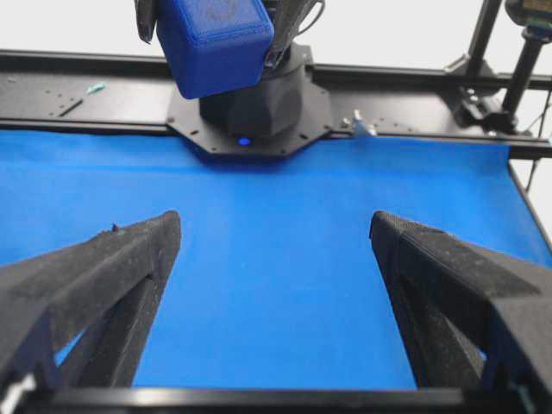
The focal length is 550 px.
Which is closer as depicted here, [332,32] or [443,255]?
[443,255]

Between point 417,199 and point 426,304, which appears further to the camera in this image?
point 417,199

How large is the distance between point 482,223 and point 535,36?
0.253 meters

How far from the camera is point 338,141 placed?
647mm

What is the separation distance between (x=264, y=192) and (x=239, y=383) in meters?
0.228

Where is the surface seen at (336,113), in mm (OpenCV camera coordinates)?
(93, -119, 724)

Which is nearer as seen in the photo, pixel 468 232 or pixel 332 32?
pixel 468 232

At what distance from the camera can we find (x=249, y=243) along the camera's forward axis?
539 millimetres

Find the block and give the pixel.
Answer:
(216, 43)

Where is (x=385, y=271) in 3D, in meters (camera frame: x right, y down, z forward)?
(0.033, 0.019, 0.153)

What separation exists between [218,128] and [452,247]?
532mm

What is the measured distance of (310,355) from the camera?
1.476 feet

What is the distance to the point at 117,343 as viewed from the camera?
131 millimetres

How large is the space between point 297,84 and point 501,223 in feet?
0.884

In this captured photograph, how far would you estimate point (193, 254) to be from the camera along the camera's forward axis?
1.719ft

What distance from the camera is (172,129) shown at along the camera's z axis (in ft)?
2.113

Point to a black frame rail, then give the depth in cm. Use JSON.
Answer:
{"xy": [414, 85], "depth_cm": 79.1}

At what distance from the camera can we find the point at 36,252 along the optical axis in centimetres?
51.7

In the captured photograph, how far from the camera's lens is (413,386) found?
43.3 centimetres
